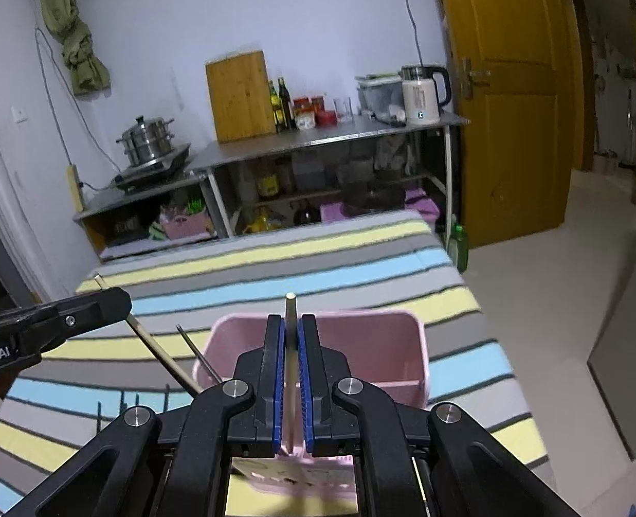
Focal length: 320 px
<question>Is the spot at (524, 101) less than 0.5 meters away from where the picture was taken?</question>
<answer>no</answer>
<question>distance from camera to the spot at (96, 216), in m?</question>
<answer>Around 1.271 meters.</answer>
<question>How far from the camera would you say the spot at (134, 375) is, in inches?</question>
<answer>14.1 inches from the camera.</answer>
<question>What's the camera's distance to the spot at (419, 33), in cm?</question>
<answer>It's about 126.1 centimeters away.</answer>
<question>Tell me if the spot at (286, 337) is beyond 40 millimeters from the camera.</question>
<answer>yes</answer>
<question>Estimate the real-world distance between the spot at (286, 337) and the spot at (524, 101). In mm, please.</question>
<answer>~1645 millimeters</answer>
